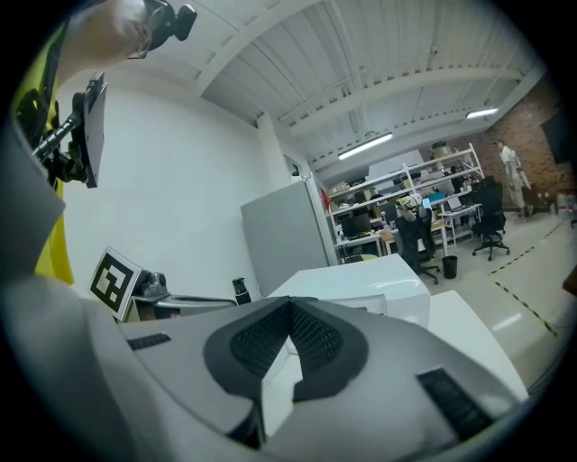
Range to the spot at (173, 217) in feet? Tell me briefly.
Approximately 2 feet.
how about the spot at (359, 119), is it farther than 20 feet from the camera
No
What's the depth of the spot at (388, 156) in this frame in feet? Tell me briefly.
Around 9 feet.
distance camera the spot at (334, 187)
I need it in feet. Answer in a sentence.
That's 10 feet.
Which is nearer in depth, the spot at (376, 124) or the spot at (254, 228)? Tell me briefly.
The spot at (254, 228), I think.
